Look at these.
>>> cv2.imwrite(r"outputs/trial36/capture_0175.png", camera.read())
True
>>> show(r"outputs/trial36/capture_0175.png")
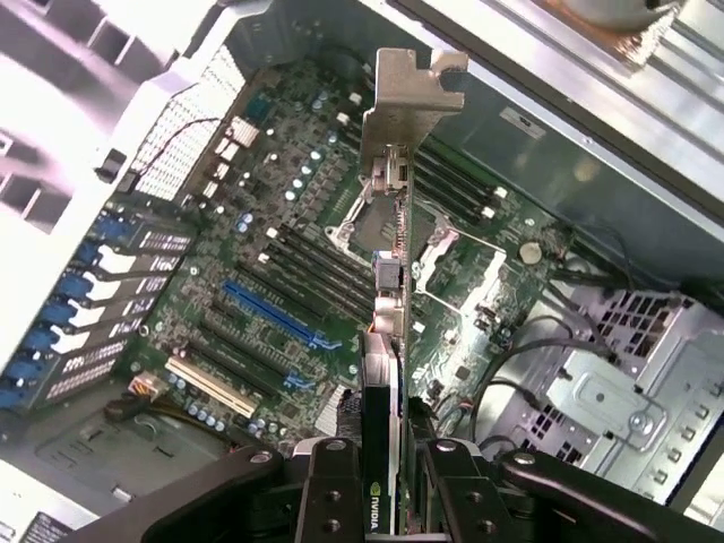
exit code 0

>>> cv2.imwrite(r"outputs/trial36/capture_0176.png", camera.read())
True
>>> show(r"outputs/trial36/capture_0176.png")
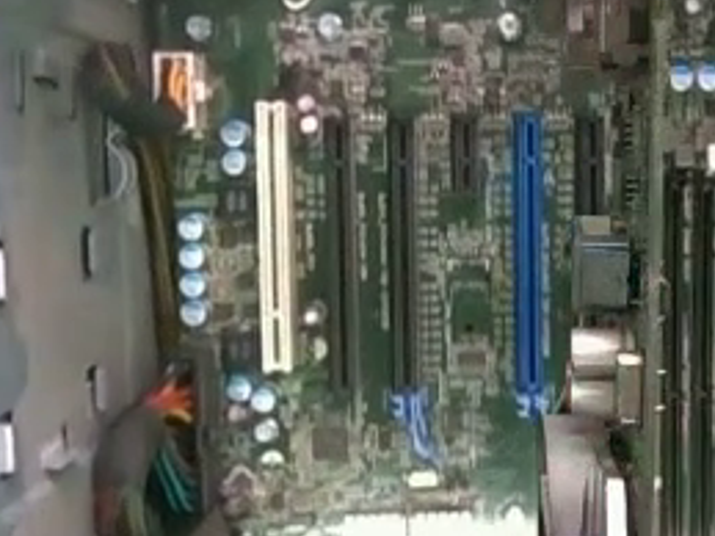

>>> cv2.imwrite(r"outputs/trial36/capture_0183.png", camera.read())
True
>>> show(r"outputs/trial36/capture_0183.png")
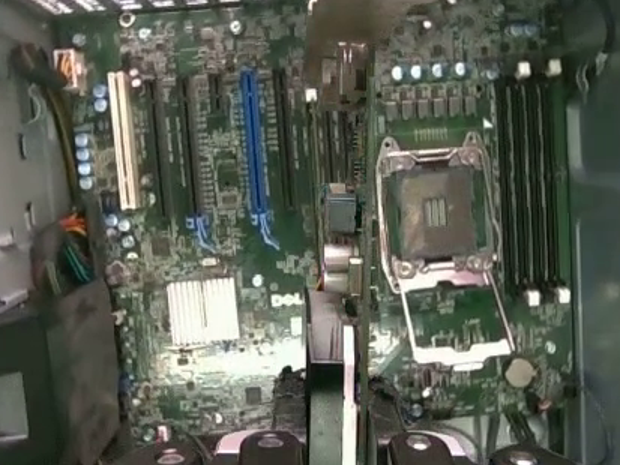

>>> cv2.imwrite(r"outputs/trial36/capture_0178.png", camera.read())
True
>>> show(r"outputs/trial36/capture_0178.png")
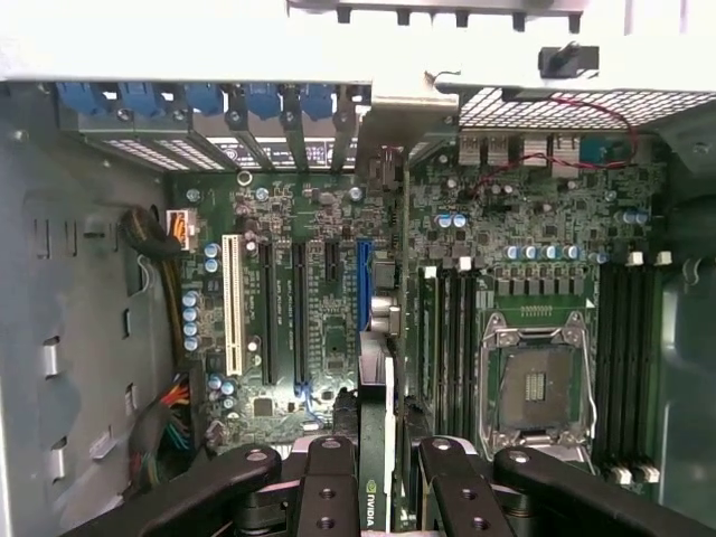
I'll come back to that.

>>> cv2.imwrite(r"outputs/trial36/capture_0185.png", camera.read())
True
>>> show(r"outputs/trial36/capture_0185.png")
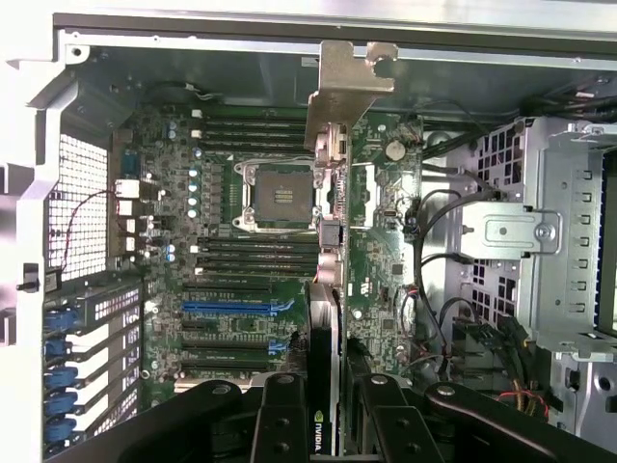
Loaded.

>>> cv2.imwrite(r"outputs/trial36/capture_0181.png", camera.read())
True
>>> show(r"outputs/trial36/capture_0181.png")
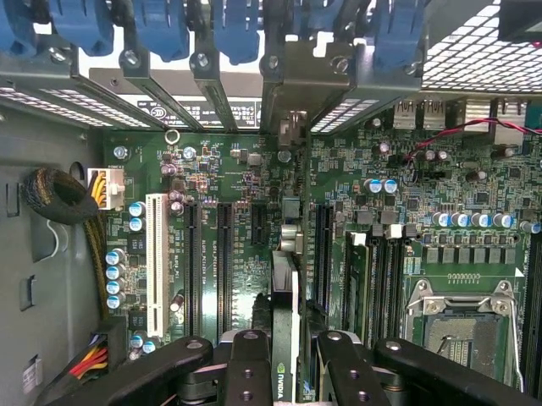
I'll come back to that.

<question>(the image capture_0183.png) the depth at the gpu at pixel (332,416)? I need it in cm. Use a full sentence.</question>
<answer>In camera coordinates, the gpu at pixel (332,416) has a depth of 13.1 cm.</answer>
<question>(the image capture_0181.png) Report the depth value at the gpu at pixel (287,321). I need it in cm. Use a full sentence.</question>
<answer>The picture puts the gpu at pixel (287,321) at a depth of 13.4 cm.</answer>
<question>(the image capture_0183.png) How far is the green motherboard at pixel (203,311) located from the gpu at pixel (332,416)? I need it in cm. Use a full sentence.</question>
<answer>The 3D distance between the green motherboard at pixel (203,311) and the gpu at pixel (332,416) comes to 26.8 cm.</answer>
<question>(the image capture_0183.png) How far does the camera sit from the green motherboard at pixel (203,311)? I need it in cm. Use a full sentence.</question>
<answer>The z-distance from the camera to the green motherboard at pixel (203,311) is 38.8 cm.</answer>
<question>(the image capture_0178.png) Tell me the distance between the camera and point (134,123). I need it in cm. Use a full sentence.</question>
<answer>Point (134,123) lies at roughly 16.2 cm from the camera.</answer>
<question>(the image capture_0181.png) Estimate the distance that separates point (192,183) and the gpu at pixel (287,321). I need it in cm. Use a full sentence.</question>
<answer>The vector from point (192,183) to the gpu at pixel (287,321) has a length of 10.9 cm.</answer>
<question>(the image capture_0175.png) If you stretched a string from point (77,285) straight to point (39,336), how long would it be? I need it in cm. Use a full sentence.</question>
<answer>Point (77,285) and point (39,336) sit about 4.0 cm from each other.</answer>
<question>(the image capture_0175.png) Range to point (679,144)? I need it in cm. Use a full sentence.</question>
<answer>Measured from the camera, point (679,144) is 41.7 cm away.</answer>
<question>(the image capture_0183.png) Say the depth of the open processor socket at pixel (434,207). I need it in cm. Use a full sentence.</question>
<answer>The camera sees the open processor socket at pixel (434,207) at a depth of 39.1 cm.</answer>
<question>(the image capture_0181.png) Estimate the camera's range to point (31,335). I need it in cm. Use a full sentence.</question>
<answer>The estimated depth of point (31,335) from the camera is 15.2 cm.</answer>
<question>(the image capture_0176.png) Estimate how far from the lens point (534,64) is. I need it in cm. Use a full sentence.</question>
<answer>Seen from the camera, point (534,64) lies at a depth of 35.5 cm.</answer>
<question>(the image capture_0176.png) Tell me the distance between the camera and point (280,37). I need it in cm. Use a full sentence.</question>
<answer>Point (280,37) has a depth from the camera of 36.1 cm.</answer>
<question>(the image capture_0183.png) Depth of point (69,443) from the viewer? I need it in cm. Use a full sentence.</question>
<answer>The depth of point (69,443) is 29.7 cm.</answer>
